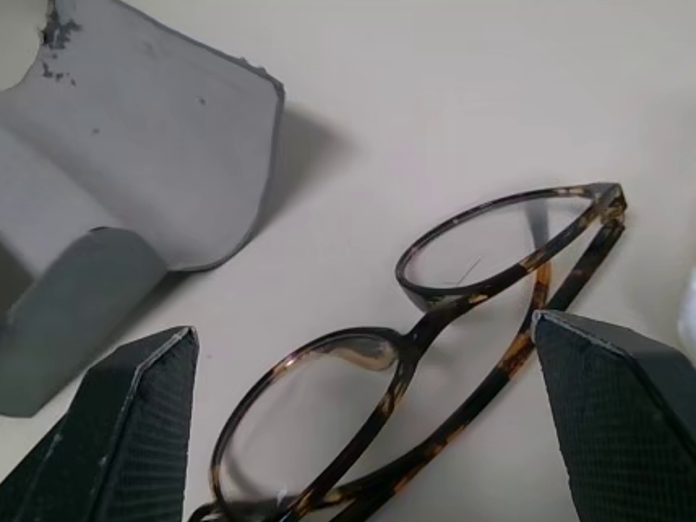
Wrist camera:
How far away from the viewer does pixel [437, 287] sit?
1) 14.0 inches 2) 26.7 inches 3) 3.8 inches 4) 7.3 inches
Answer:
4
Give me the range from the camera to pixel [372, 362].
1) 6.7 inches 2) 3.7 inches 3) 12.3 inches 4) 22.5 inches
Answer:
1
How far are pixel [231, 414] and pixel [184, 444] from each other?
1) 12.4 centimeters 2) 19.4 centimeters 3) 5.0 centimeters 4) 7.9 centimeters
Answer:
4
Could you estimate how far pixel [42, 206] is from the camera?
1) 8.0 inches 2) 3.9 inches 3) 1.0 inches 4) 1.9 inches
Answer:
1
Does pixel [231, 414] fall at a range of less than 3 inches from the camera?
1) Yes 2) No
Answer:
2
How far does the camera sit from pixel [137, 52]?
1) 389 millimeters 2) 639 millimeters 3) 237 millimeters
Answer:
3
